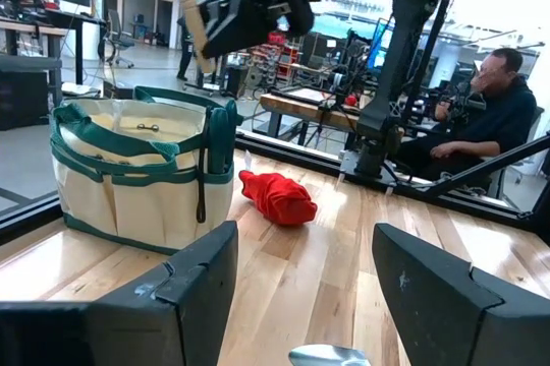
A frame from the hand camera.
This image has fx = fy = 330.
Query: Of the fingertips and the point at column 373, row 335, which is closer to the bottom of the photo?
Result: the point at column 373, row 335
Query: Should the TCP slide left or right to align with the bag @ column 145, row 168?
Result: left
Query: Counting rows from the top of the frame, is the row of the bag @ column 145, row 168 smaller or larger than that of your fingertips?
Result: smaller
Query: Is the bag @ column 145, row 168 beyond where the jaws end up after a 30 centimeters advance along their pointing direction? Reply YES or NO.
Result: NO
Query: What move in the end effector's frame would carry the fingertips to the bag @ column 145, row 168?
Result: left 13.7 centimeters, down 3.6 centimeters and forward 20.4 centimeters
